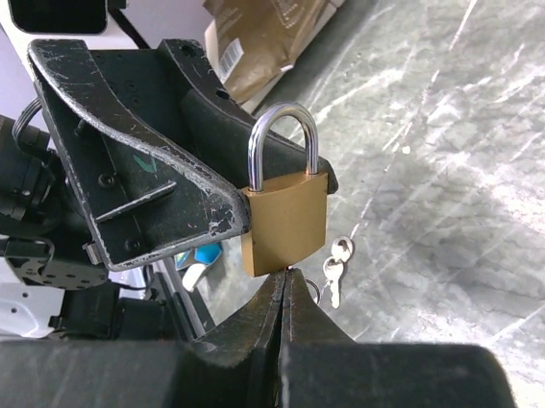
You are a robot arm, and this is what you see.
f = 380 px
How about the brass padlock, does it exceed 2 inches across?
nope
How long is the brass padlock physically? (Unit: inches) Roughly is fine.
2
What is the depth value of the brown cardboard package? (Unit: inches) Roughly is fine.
16
